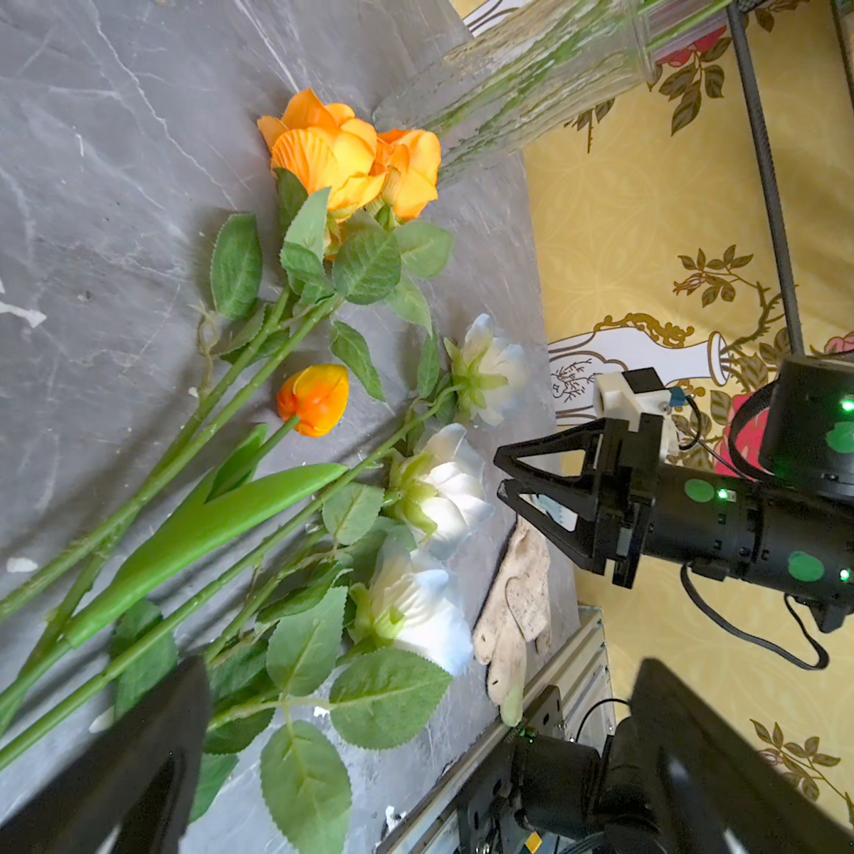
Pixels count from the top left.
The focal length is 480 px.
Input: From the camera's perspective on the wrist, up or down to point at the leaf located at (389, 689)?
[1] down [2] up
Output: [1] down
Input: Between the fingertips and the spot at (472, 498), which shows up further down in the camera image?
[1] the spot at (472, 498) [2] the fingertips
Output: [2] the fingertips
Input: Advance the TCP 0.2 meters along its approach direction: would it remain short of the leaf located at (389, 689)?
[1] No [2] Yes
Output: [1] No
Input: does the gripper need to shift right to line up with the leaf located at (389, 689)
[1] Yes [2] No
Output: [2] No
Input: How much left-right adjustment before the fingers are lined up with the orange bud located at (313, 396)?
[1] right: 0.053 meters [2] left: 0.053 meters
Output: [2] left: 0.053 meters
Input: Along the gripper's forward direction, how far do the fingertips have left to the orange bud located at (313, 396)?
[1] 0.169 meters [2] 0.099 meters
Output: [1] 0.169 meters
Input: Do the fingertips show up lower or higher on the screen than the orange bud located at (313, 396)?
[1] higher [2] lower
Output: [2] lower
